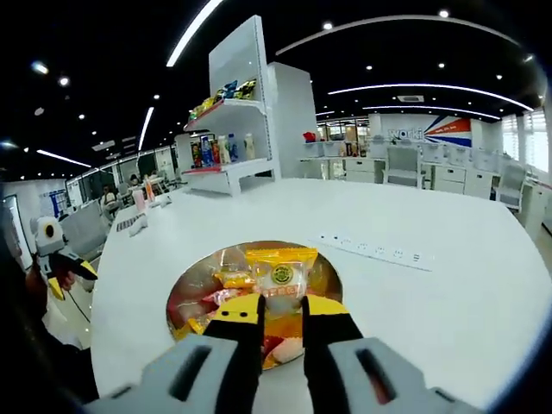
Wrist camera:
Q1. Which is farther from the spot the photo was taken from, the spot at pixel (x=252, y=75) or the spot at pixel (x=404, y=340)?
A1. The spot at pixel (x=252, y=75)

Q2. Which is farther from the spot the photo was taken from, the spot at pixel (x=215, y=103) or the spot at pixel (x=304, y=73)?
A2. The spot at pixel (x=304, y=73)

Q3. Which is farther from the spot the photo was taken from, the spot at pixel (x=223, y=129) or the spot at pixel (x=148, y=279)?
A3. The spot at pixel (x=223, y=129)

Q4. the depth at the spot at pixel (x=191, y=254) in millimeters?
A4. 426 millimeters

Q5. What's the straight distance from the spot at pixel (x=215, y=103) over to the spot at pixel (x=148, y=279) in millimeters?
A5. 929 millimeters

Q6. So how far is the spot at pixel (x=252, y=75) from the spot at pixel (x=404, y=340) in millimeters?
A6. 1404 millimeters

Q7. I'd like to know the distance between the spot at pixel (x=191, y=254) and the spot at pixel (x=223, y=129). Measure in millimeters.
A7. 1121 millimeters

